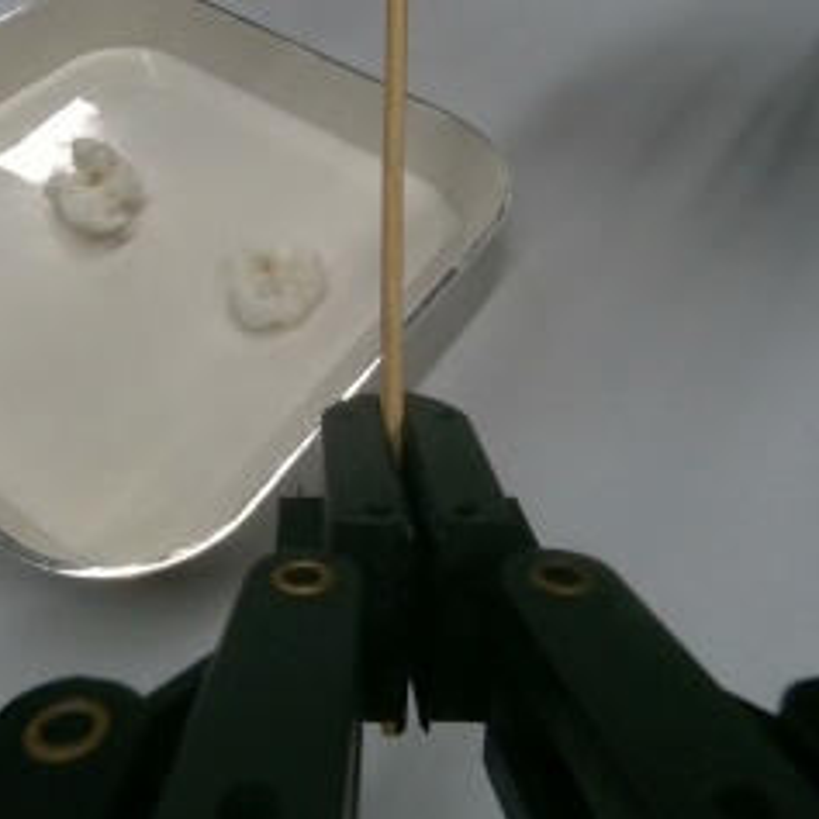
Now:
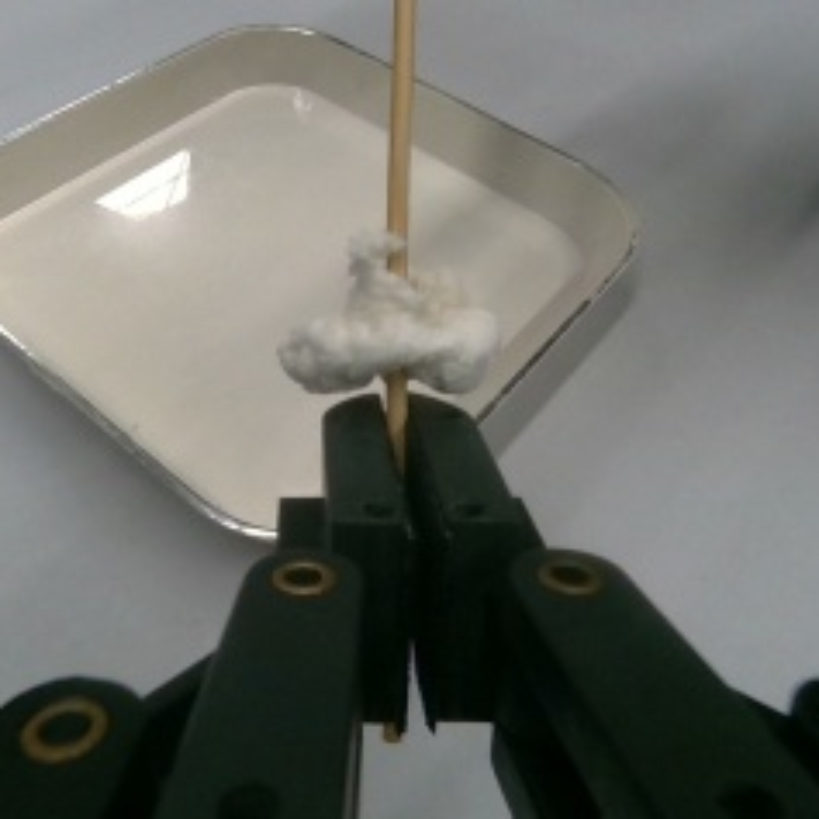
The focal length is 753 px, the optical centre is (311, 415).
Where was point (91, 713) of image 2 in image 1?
on the gripper
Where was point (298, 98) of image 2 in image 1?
[149, 61]
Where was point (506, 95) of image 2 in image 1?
[381, 43]
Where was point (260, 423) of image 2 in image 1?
[99, 435]
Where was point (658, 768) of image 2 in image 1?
on the gripper
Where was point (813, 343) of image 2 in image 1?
[705, 298]
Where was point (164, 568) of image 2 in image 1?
out of view
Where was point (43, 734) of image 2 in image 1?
on the gripper
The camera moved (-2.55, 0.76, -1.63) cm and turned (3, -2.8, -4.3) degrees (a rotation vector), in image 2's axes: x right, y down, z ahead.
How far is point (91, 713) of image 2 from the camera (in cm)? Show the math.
Same point in image 1: it moves with the camera, so can't triangulate
Depth ≈ 5.8 cm
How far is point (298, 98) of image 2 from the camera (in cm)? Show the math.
Same point in image 1: (149, 61)
Lens distortion: small
Corrected for the turn = (149, 61) rotated by (-3, 2.8, 4.3) degrees = (215, 101)
Disparity in x = 215 - 298 = -83 px
Pixels from centre = 215 - 311 = -96 px
Depth = (focal length · move right - pixels from centre · move ahead) / disparity = (753 · (-2.55) - (-96) · (-1.63)) / (-83) = (-1920.15 - 156.48) / (-83) = -2076.63 / (-83) = 25.0 cm
